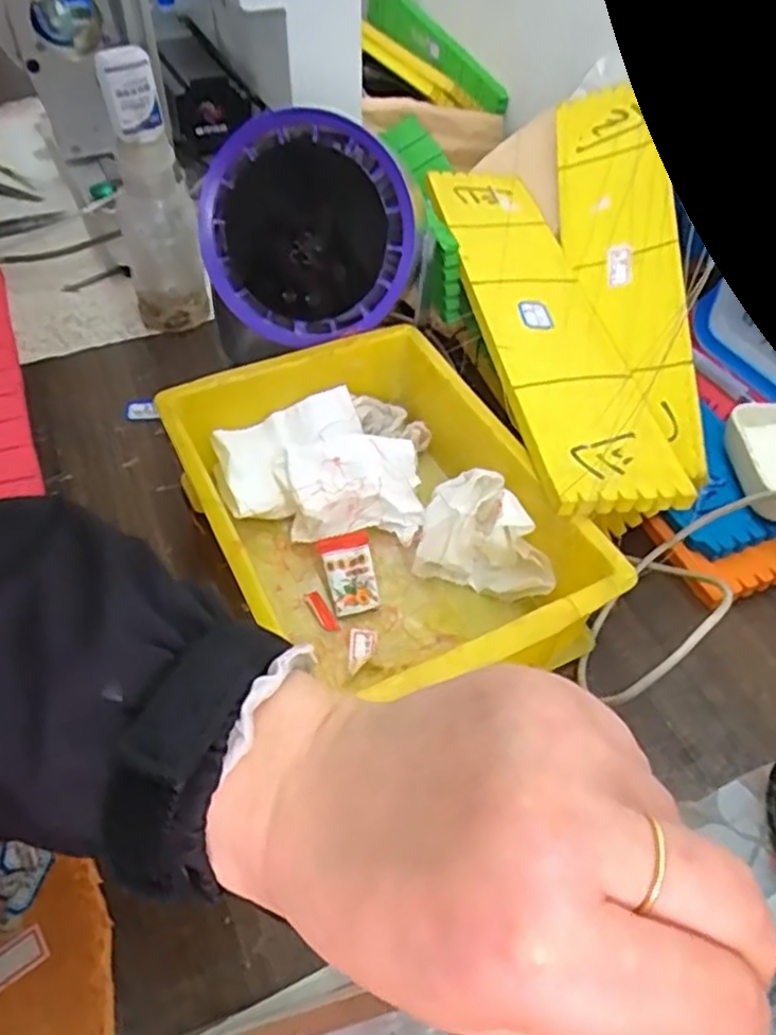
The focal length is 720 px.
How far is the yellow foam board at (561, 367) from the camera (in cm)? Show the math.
Edge pixels: (454, 174), (637, 515)
Physical size ≈ 26.1 cm
Size in pixels = √((637 − 454)² + (515 − 174)²) = 387 px
Distance = focal length × physical size / size in pixels = 720 × 26.1 / 387 = 48.6 cm
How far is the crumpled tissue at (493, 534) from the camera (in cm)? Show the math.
Edge pixels: (412, 565), (551, 565)
Physical size ≈ 8.2 cm
Size in pixels = 551 − 412 = 139 px
Distance = focal length × physical size / size in pixels = 720 × 8.2 / 139 = 42.5 cm
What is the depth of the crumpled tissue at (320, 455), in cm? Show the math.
Edge pixels: (211, 443), (428, 443)
Physical size ≈ 14.1 cm
Size in pixels = 428 − 211 = 217 px
Distance = focal length × physical size / size in pixels = 720 × 14.1 / 217 = 46.8 cm
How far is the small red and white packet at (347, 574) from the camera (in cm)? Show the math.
Edge pixels: (340, 535), (359, 614)
Physical size ≈ 4.8 cm
Size in pixels = √((359 − 340)² + (614 − 535)²) = 81 px
Distance = focal length × physical size / size in pixels = 720 × 4.8 / 81 = 42.7 cm
